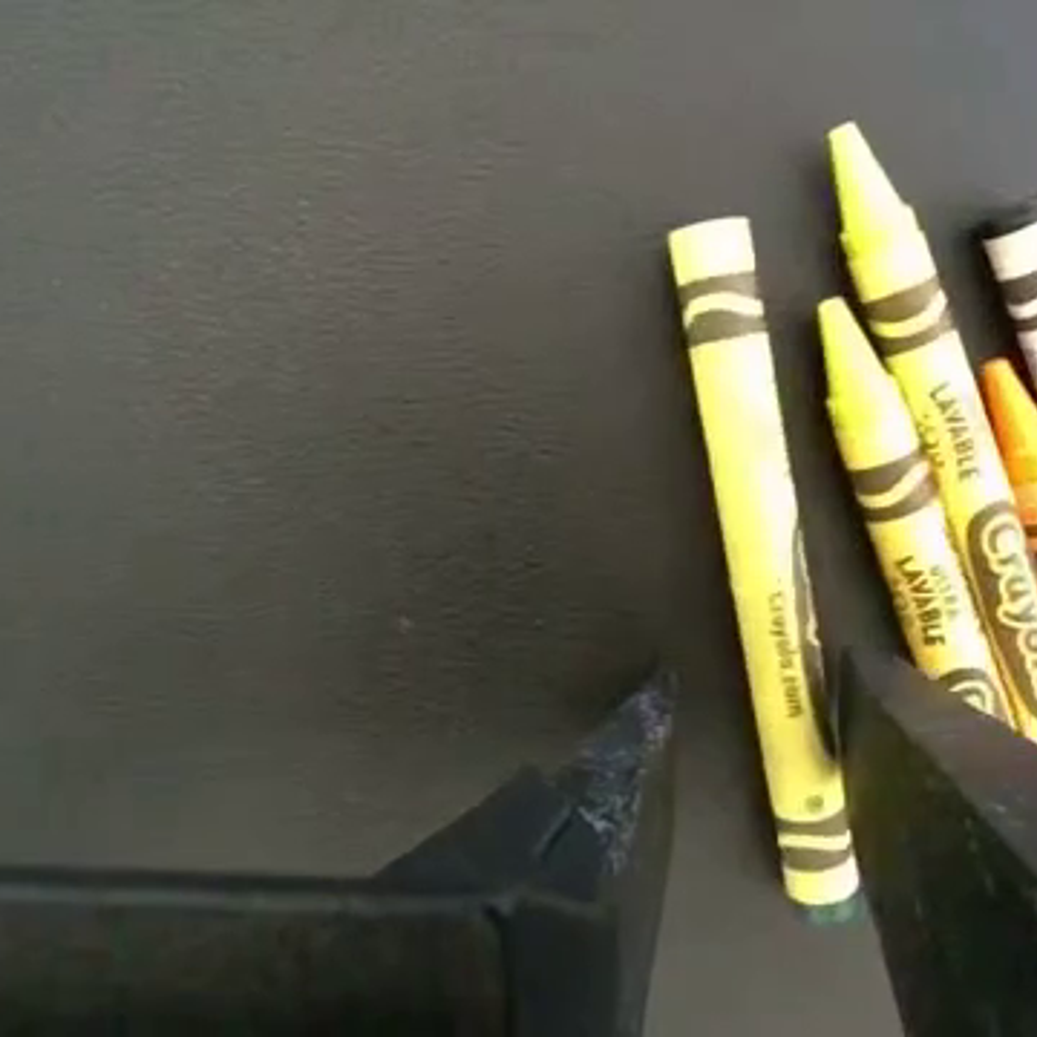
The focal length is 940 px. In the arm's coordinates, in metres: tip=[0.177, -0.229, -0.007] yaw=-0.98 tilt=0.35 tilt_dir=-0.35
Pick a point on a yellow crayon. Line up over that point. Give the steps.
Yellow crayon: at (759, 577)
Where the gripper would land: (734, 690)
Error right in the picture ≈ 0.000 m
Error up in the picture ≈ 0.014 m
Picture right, in the arm's axes = (cos(yaw), sin(yaw)) = (cos(-0.98), sin(-0.98)) = (0.557, -0.830)
Picture up, in the arm's axes = (-sin(yaw), cos(yaw)) = (0.830, 0.557)
Move = error right × picture right + error up × picture up = 0.000 × (0.557, -0.830) + 0.014 × (0.830, 0.557) = (0.012, 0.008) m
Goal = tip + move = (0.177, -0.229) + (0.012, 0.008) = (0.189, -0.221) m
Distance to move = √(0.012² + 0.008²) = 0.014 m
Lined up already (within 0.02 m)? 0.014 < 0.02, so yes
